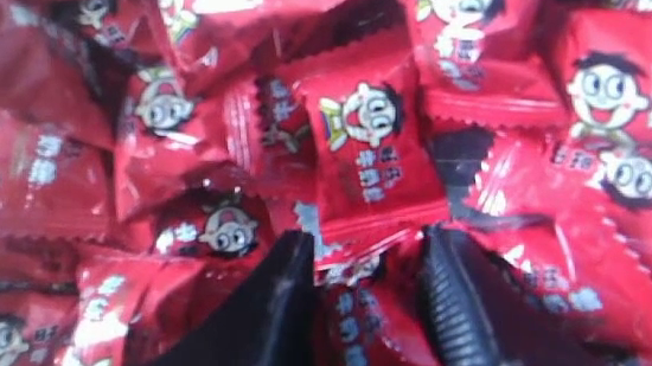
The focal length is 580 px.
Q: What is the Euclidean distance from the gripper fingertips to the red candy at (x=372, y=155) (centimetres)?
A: About 2.5 centimetres.
